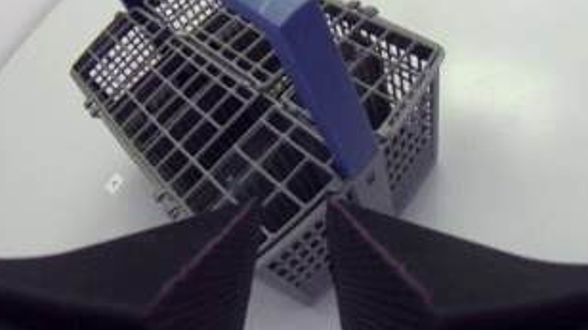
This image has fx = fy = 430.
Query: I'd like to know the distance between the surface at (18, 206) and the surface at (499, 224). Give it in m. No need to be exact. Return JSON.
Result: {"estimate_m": 0.46}
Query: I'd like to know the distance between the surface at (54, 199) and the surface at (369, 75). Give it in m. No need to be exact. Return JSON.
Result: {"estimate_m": 0.34}
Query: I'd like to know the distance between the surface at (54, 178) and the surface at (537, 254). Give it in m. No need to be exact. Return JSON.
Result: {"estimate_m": 0.44}
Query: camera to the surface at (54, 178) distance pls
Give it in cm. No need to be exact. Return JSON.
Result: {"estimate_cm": 41}
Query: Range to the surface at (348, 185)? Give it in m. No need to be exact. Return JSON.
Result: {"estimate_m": 0.20}
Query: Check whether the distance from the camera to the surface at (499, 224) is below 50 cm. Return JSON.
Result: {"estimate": true}
